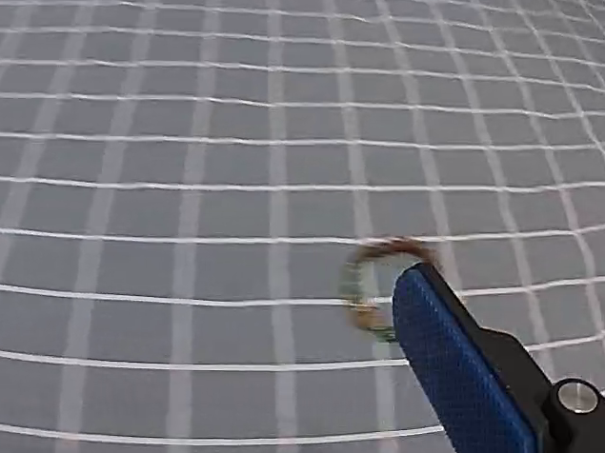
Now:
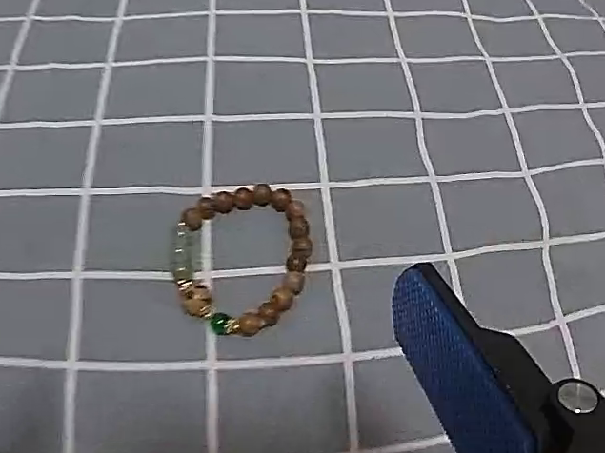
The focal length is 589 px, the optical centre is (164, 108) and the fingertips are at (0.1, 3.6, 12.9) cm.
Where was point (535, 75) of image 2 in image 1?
[579, 160]
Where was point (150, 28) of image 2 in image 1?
[298, 113]
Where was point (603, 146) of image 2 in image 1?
out of view
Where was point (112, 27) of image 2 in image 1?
[268, 110]
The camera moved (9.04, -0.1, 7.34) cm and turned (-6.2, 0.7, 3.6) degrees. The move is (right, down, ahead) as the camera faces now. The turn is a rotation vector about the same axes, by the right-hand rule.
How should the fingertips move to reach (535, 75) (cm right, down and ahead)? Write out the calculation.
In image 1: (579, 160)
Lens distortion: too large to triangulate
Depth by eye ≈ 27.0 cm
Right of the camera ≈ 19.9 cm
Down from the camera ≈ -1.8 cm
From the fingertips = (right, down, depth) − fingertips = (19.9, -1.8, 27.0) − (0.1, 3.6, 12.9) = (19.8, -5.4, 14.1) cm
Would closing now pinch that exact spot? no
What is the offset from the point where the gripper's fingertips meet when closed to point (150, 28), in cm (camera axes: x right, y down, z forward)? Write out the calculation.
In image 1: (298, 113)
Lens distortion: small
Corrected for the turn = (298, 113) rotated by (6.2, -0.7, -3.6) degrees = (289, 41)
Shift in x = 289 − 150 = 139 px
Pixels from centre = 289 − 164 = 125 px
Depth = (focal length × move right − pixels from centre × move ahead) / shift = (589 × 9.04 − 125 × 7.34) / 139 = (5324.56 − 917.5) / 139 = 4407.06 / 139 = 31.7 cm
Right of the camera = (x − centre x) × depth / focal length = (150 − 164) × 31.7 / 589 = -0.8 cm
Down from the camera = (y − centre y) × depth / focal length = (28 − 108) × 31.7 / 589 = -4.3 cm
From the fingertips = (right, down, depth) − fingertips = (-0.8, -4.3, 31.7) − (0.1, 3.6, 12.9) = (-0.9, -7.9, 18.8) cm
Would closing now pinch that exact spot? no
